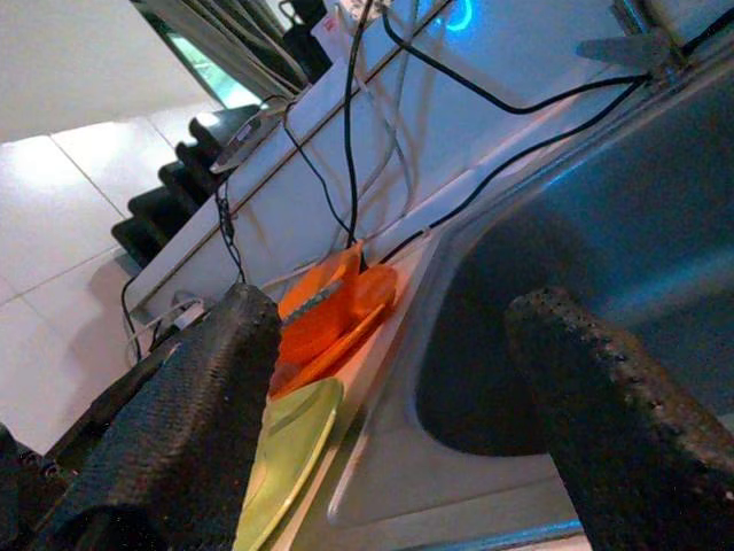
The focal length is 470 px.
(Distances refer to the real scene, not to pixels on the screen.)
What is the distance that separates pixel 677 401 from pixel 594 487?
20mm

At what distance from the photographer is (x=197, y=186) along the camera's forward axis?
76.1 cm

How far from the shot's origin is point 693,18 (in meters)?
0.407

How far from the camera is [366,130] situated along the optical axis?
55.9 cm

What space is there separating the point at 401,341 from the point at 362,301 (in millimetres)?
124

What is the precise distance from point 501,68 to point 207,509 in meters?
0.507

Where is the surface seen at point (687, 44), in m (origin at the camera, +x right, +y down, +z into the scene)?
(0.288, -0.201, 0.410)

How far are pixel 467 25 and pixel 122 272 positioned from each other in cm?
75.4

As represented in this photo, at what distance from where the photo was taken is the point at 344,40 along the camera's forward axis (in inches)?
21.92

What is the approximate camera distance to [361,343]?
406mm

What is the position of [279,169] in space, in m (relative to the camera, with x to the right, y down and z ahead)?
(-0.121, -0.133, 0.620)

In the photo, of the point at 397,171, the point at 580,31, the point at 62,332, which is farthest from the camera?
the point at 62,332

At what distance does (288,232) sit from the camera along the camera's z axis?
668 millimetres

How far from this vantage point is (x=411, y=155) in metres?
0.565

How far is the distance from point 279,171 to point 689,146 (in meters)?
0.461

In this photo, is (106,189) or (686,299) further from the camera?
(106,189)

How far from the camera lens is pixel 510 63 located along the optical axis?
471 millimetres

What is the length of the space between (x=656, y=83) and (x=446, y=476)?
403 millimetres

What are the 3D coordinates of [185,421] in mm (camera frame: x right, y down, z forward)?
(-25, 21, 62)

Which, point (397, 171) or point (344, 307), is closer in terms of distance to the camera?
point (344, 307)

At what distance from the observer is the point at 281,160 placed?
23.76 inches

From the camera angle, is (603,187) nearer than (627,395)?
No

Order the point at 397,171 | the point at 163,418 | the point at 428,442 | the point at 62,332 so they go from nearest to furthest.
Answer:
the point at 163,418
the point at 428,442
the point at 397,171
the point at 62,332
